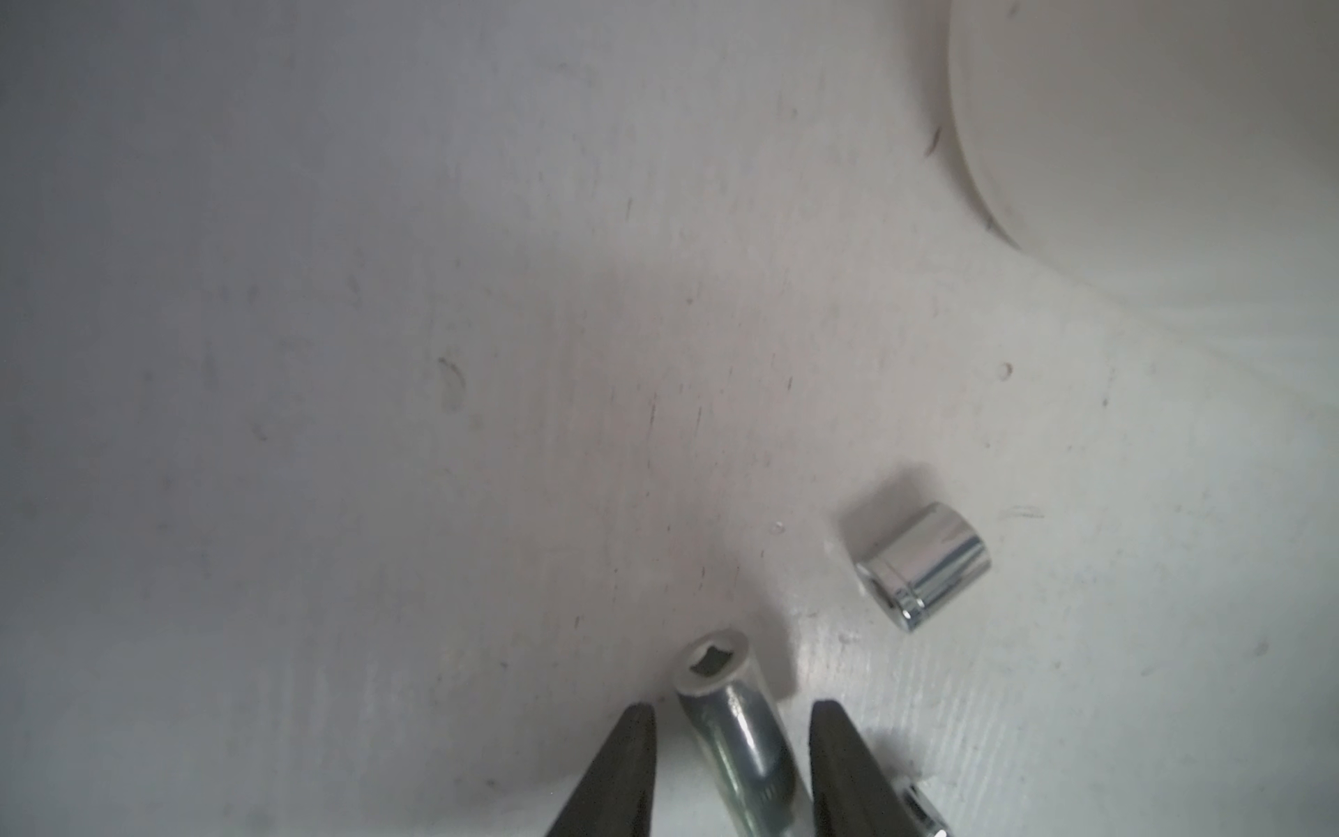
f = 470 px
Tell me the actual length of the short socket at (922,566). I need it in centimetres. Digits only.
2.5
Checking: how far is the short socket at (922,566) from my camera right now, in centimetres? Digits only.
9.8
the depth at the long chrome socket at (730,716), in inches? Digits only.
3.5
